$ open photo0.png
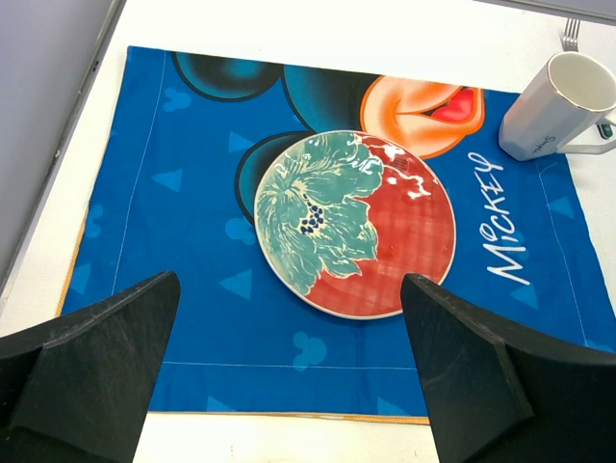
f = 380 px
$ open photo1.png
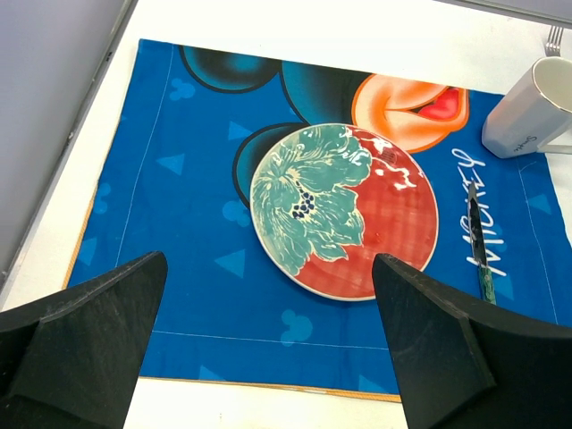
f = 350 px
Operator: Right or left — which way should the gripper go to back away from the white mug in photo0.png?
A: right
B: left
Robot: B
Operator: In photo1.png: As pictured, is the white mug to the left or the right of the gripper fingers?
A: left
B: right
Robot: B
